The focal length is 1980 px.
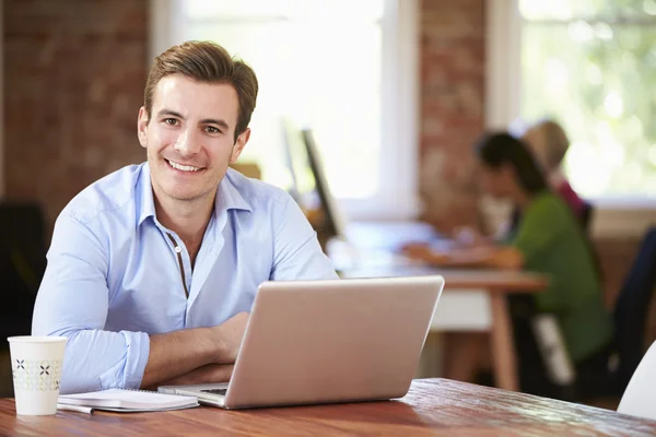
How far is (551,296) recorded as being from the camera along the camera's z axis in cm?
767

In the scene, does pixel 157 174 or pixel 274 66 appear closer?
pixel 157 174

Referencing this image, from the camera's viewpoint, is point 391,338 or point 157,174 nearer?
point 391,338

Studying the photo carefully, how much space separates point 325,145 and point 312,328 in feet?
27.5

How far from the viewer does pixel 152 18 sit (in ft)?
35.4

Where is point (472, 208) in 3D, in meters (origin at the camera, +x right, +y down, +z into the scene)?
(0.81, -0.06, 11.12)

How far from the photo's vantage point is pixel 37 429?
251 centimetres

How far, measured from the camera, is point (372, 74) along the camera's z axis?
36.5 feet

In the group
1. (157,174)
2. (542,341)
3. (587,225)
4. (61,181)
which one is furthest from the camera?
(61,181)

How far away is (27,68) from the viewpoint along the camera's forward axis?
1083 centimetres

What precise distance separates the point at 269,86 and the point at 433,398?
809 centimetres

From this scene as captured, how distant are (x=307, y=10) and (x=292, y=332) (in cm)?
841

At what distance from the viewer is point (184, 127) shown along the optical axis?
3434 millimetres

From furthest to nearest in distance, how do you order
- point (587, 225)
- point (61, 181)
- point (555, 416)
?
point (61, 181)
point (587, 225)
point (555, 416)

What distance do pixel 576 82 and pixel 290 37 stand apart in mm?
1667

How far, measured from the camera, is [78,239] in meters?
3.31

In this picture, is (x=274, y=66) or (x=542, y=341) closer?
(x=542, y=341)

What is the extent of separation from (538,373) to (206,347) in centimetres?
420

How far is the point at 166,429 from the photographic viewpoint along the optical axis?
8.28ft

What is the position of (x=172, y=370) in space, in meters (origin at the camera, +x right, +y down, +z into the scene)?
(-0.25, 0.25, 3.19)

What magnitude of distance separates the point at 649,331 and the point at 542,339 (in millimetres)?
4146

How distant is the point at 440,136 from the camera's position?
1101 cm

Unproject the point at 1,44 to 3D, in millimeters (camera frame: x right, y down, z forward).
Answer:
(-1762, -941, 10712)
